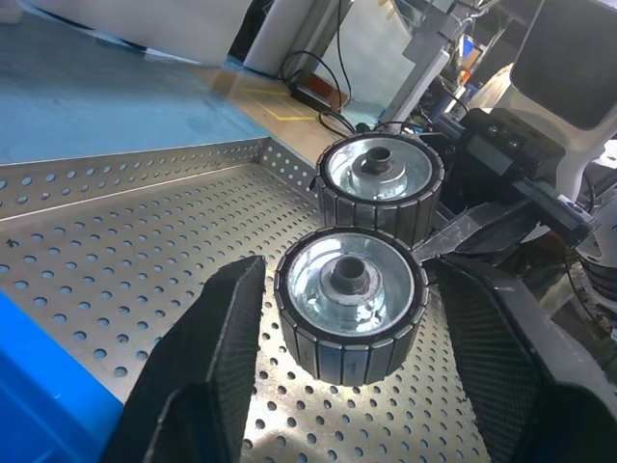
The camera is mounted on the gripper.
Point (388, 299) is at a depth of 9.5 cm.
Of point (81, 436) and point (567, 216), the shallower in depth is point (81, 436).
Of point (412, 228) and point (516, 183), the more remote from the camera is point (516, 183).
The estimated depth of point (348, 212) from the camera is 11.2 cm.
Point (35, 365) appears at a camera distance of 11.3 cm.
